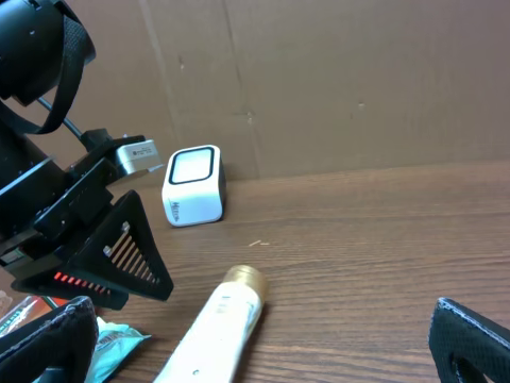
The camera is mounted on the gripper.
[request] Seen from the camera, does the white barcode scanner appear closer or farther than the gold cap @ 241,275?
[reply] farther
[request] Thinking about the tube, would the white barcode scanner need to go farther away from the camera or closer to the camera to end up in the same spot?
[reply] closer
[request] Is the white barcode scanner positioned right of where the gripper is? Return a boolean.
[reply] False
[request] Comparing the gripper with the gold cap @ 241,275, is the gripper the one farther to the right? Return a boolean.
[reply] True
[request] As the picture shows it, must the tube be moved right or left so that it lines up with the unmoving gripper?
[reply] right
